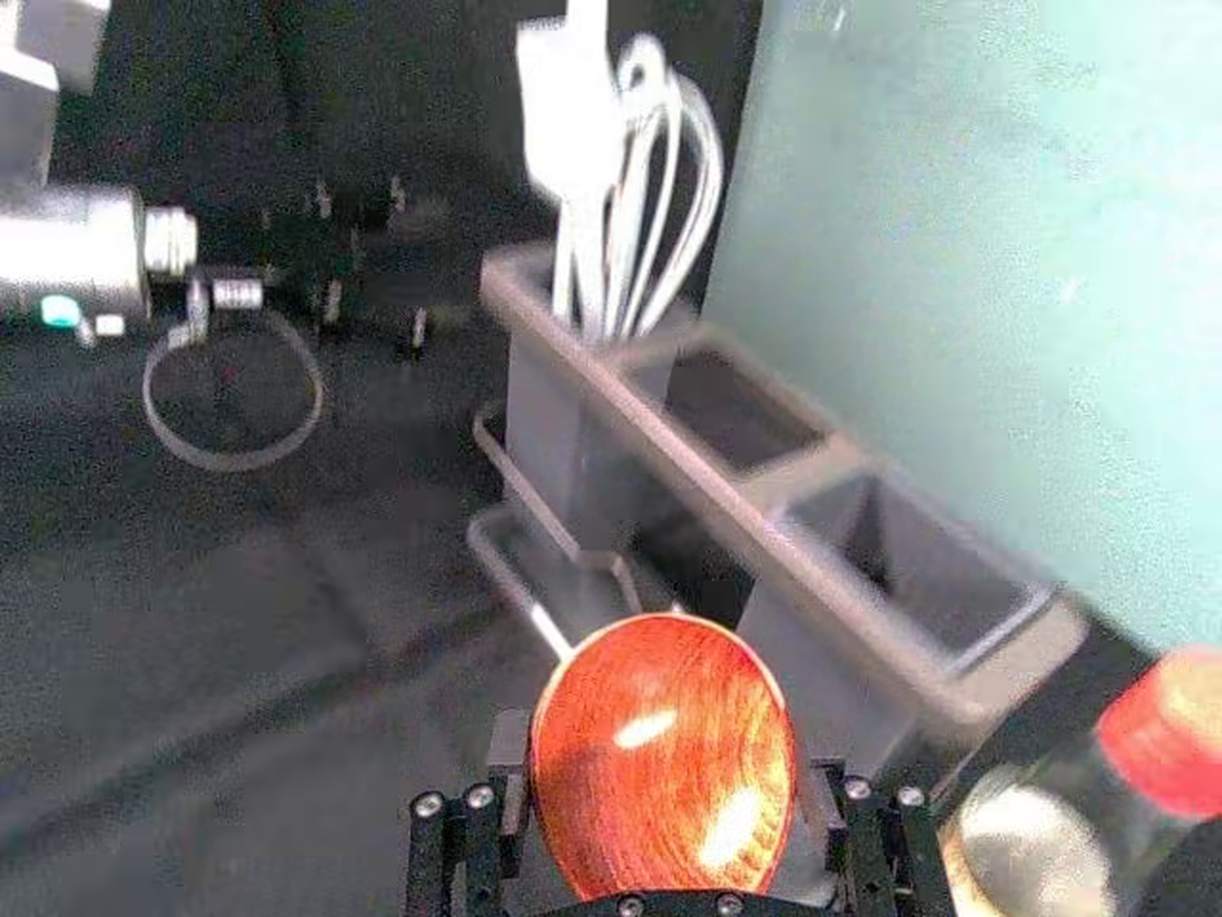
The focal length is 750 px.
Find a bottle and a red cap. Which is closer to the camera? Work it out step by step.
Bottle: at (1066, 835), depth ≈ 19.6 cm
Red cap: at (1159, 730), depth ≈ 17.1 cm
Comparison: 17.1 < 19.6
Answer: red cap
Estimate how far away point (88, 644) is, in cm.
33.0
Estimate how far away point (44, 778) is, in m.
0.287
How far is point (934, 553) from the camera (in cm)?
22.7
